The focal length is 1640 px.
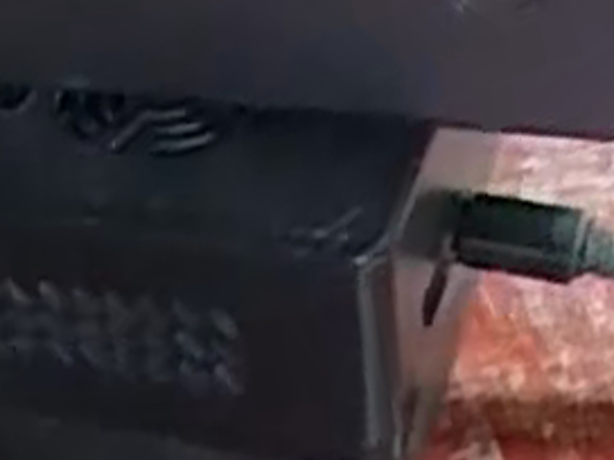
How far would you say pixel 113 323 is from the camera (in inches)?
8.03

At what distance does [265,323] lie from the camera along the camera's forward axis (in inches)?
7.77

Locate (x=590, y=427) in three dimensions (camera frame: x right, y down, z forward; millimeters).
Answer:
(40, 27, 232)

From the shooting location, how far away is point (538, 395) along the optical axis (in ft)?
0.778

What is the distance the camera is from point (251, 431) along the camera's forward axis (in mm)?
210

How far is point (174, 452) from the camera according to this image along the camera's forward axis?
0.712 ft

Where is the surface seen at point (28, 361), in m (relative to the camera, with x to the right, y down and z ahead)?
(-0.036, 0.017, 0.213)

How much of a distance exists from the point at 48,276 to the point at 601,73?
0.235 feet

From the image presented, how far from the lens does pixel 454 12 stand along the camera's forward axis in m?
0.186

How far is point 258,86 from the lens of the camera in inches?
7.99

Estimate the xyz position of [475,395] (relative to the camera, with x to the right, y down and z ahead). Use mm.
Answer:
(24, 24, 238)

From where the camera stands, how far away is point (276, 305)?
19.5 cm

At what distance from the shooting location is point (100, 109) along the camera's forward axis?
0.209m

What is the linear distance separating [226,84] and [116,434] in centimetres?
4.9
